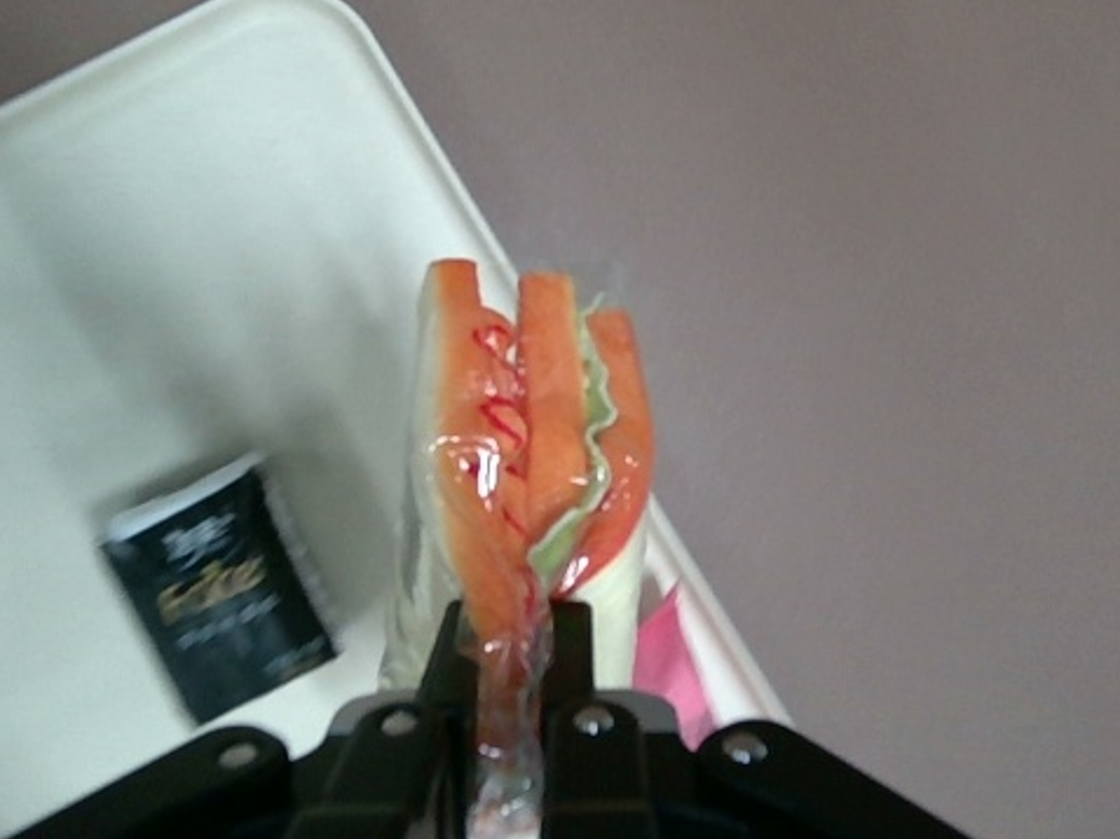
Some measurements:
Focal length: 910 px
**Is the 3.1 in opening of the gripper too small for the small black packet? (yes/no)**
No.

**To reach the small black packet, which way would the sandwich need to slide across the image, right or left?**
Left.

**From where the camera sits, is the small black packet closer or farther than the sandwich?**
Farther.

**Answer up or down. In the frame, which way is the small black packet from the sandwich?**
Down.

